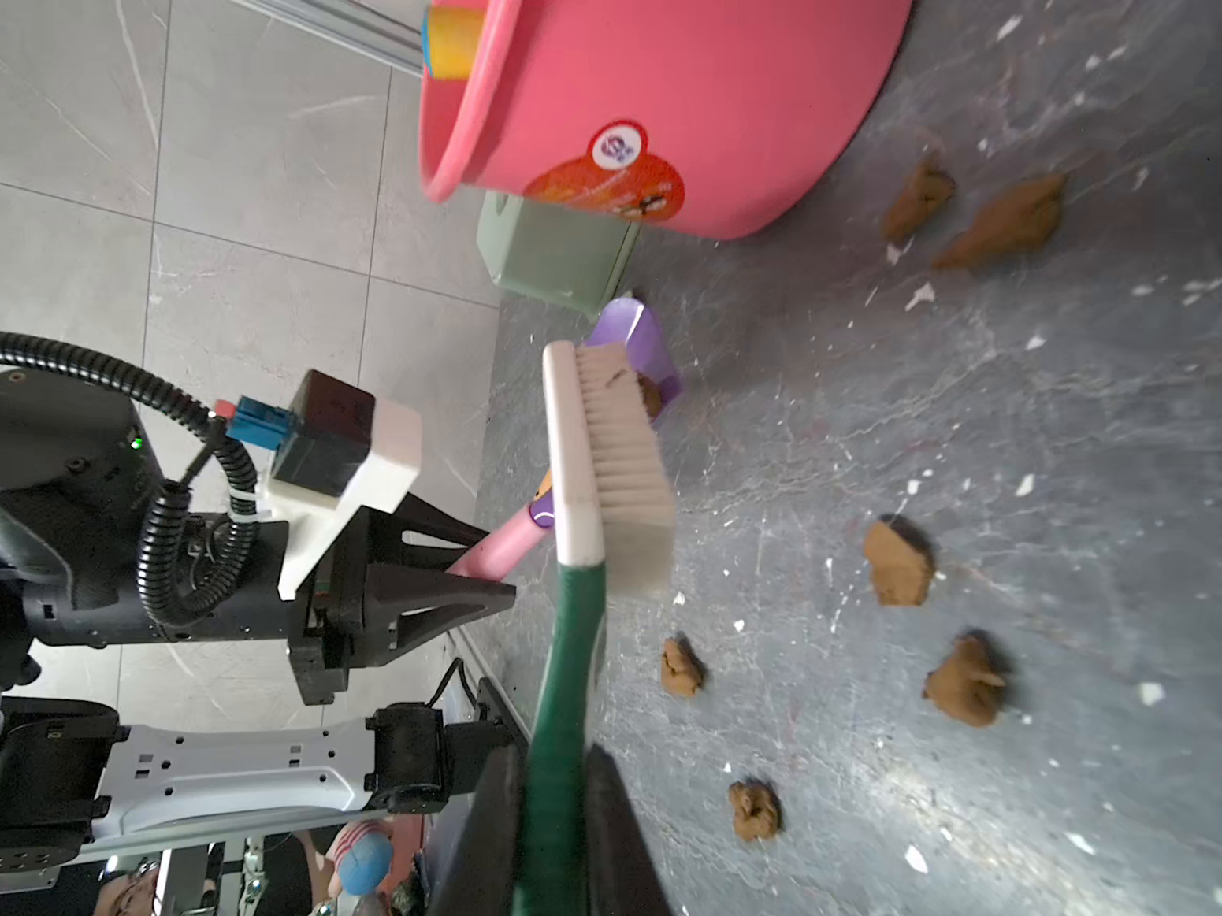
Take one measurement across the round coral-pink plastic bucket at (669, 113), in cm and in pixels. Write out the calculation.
Actual size: about 23.4 cm
Edges: (420, 119), (863, 119)
Size in the image = 863 - 420 = 443 px
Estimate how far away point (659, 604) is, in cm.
35.8
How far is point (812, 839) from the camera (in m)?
0.238
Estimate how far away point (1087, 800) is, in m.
0.157
